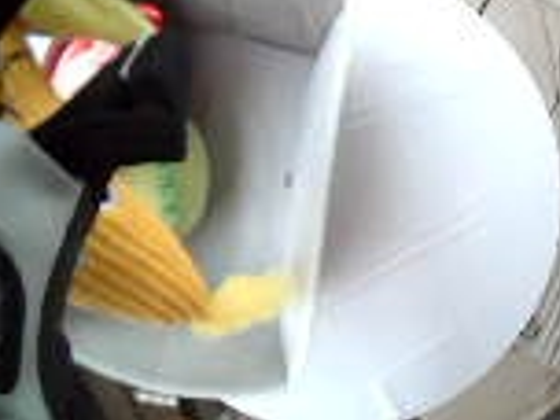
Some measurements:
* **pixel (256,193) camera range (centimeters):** 35
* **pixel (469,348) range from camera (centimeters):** 41
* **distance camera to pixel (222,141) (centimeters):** 34
